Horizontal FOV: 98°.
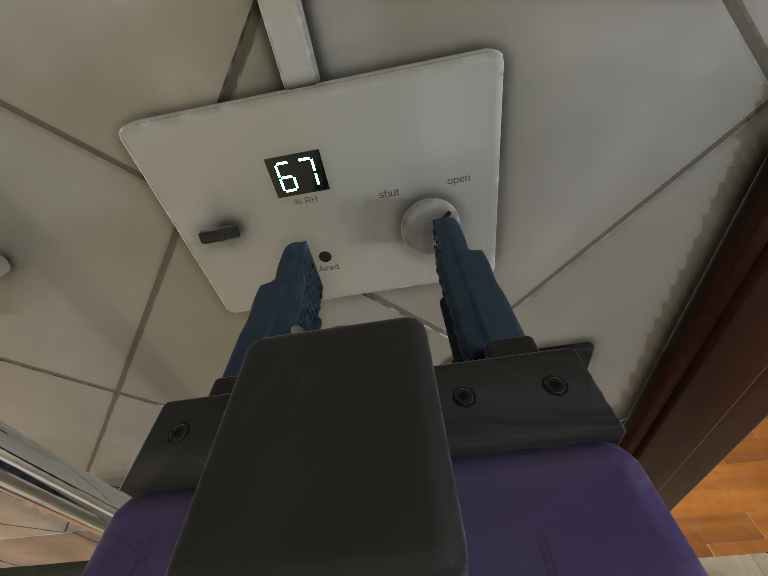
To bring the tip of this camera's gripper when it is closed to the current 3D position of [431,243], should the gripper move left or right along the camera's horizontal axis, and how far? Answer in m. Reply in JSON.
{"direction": "right", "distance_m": 0.029}

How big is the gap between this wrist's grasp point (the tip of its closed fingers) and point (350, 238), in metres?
0.040

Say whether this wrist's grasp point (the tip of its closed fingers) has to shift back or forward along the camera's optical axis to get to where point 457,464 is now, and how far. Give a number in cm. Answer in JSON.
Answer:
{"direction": "back", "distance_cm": 10.0}

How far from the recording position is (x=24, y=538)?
0.548 meters

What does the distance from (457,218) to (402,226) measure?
0.089 ft

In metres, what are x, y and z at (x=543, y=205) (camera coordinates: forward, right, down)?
(0.206, 0.098, -0.051)

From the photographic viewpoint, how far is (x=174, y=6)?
143mm

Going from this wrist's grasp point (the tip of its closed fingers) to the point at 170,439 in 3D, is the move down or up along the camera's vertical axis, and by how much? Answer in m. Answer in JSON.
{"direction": "down", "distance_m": 0.047}

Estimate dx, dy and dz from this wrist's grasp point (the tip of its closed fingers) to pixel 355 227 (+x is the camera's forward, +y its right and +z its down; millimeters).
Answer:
(30, -11, -19)

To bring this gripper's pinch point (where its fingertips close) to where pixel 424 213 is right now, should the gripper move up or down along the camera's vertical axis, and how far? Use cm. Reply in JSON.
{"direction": "up", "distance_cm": 2.0}

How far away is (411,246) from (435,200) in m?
0.026

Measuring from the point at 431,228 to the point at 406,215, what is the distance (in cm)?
1.4

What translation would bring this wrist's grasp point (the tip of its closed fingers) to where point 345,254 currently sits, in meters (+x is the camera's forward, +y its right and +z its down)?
(0.041, -0.018, -0.005)

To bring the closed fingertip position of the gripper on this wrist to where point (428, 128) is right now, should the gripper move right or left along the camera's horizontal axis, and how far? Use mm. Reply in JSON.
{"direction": "right", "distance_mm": 25}

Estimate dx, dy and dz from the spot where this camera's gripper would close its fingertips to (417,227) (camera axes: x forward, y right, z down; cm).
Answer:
(0.8, 2.1, -1.5)

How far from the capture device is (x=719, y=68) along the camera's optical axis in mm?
163

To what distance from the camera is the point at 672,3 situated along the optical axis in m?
0.147

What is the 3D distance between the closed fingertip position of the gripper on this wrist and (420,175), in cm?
5.0

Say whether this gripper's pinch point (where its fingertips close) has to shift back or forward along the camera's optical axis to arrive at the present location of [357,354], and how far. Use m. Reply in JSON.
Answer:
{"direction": "back", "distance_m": 0.106}

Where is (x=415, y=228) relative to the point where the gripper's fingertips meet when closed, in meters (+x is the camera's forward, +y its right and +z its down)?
(0.008, 0.020, -0.014)
